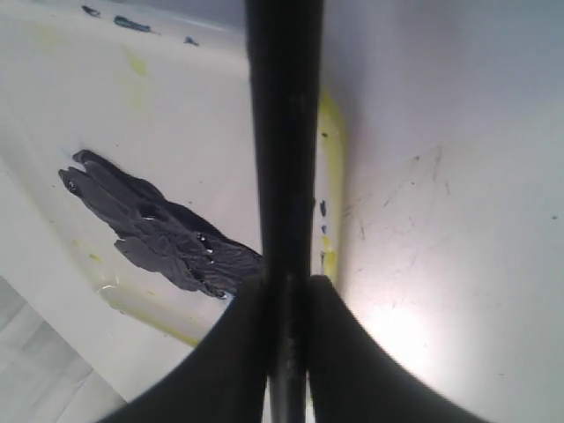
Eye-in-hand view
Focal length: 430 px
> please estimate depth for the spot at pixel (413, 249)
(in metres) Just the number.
0.146
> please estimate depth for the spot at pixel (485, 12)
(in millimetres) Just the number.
87
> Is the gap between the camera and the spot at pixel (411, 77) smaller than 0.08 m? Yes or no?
No.
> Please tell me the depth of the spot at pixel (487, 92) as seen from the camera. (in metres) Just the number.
0.097
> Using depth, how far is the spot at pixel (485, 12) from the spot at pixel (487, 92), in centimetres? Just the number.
1.8
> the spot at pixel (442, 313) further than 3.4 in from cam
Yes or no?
Yes.
